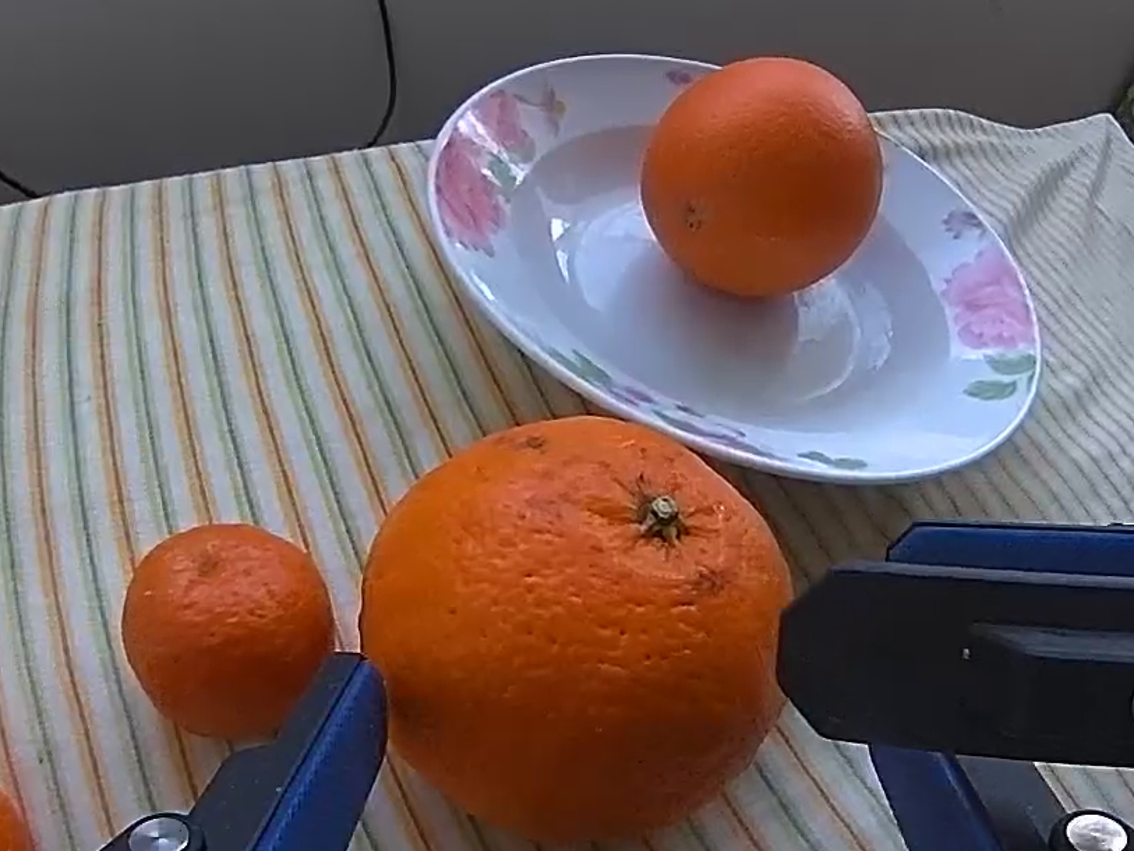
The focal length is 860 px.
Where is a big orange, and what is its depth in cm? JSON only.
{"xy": [571, 600], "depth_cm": 11.7}
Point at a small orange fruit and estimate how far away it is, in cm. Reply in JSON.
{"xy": [229, 613], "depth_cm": 12.7}
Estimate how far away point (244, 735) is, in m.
0.135
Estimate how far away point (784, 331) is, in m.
0.245
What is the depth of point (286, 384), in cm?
19.5
